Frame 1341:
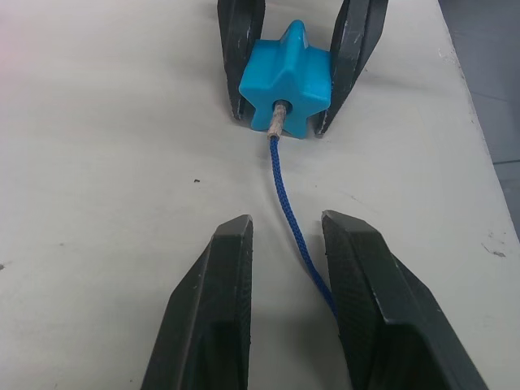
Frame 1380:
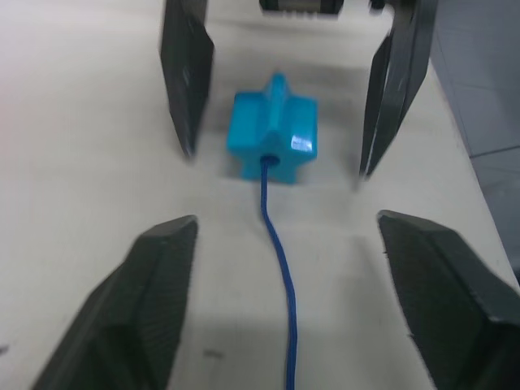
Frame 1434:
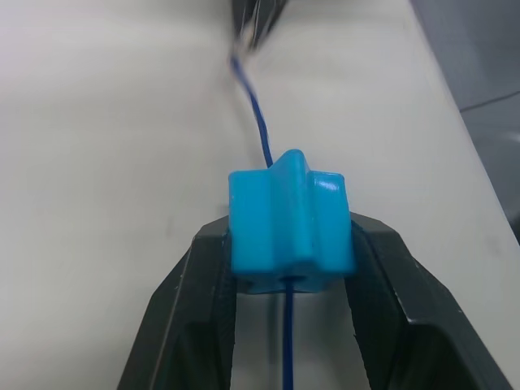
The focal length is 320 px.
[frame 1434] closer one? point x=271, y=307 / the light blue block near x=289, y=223 the light blue block near x=289, y=223
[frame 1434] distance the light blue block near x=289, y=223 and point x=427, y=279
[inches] around 1.2 inches
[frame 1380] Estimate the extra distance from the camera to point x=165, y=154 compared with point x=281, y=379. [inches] around 1.8 inches
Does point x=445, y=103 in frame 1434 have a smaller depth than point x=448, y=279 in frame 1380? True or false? false
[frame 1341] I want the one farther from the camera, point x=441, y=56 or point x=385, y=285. point x=441, y=56
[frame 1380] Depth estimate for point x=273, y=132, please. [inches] around 4.6 inches
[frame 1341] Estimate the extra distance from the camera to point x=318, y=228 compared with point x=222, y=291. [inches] around 1.6 inches
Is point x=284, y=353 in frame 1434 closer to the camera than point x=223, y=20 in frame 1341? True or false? true
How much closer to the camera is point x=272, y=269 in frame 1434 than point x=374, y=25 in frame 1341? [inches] 1.4 inches
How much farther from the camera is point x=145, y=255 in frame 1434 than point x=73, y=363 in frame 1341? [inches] 0.8 inches
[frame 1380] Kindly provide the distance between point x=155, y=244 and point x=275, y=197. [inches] around 2.8 inches
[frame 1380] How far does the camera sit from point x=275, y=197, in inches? around 5.4 inches
